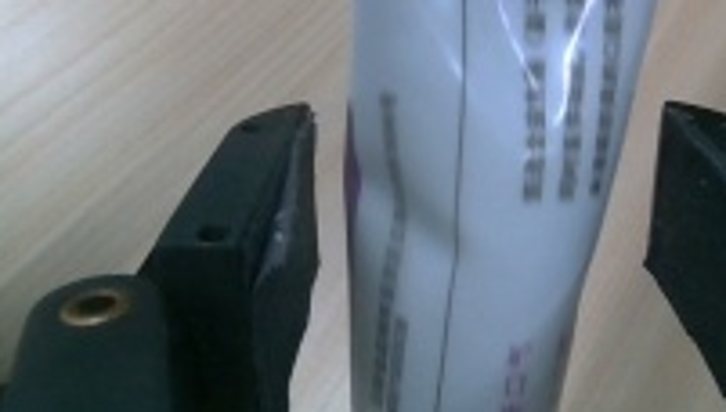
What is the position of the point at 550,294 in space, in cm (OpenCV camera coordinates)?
(2.6, 1.2, 10.8)

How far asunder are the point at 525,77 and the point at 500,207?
1.8 centimetres

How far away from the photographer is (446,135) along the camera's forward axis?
0.304ft

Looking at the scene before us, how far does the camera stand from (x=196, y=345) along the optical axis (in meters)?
0.079

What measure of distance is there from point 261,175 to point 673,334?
0.614ft

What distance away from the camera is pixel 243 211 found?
0.081 metres

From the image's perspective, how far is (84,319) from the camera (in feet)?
0.232

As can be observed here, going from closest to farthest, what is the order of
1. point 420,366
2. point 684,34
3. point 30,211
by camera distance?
point 420,366 → point 30,211 → point 684,34

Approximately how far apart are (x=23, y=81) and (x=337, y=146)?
0.402 ft

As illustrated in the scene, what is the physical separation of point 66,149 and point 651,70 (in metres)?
0.217

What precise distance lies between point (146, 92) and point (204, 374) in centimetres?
23.1

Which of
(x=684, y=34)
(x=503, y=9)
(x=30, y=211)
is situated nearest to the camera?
(x=503, y=9)

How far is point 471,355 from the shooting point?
112 mm

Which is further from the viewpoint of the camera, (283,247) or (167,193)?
(167,193)

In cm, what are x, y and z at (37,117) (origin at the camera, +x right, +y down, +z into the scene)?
(-11.7, -3.3, 28.9)

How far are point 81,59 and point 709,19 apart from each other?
24.9 cm

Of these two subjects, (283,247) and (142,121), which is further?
(142,121)

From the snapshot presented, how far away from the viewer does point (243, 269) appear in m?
0.076

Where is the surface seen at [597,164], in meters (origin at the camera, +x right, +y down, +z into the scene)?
(0.030, -0.005, 0.099)

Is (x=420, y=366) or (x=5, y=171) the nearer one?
(x=420, y=366)

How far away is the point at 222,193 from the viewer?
85 millimetres

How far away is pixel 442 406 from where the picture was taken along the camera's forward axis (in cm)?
11.7

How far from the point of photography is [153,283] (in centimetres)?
7.5
